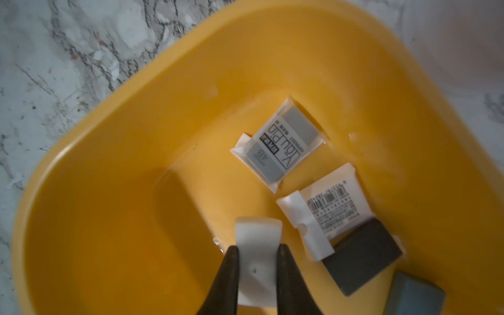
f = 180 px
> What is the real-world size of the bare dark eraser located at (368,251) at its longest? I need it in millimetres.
45
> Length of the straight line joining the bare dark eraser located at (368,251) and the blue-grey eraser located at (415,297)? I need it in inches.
1.5
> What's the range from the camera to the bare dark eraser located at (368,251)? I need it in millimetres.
112
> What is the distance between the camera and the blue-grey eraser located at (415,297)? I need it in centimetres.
10.9
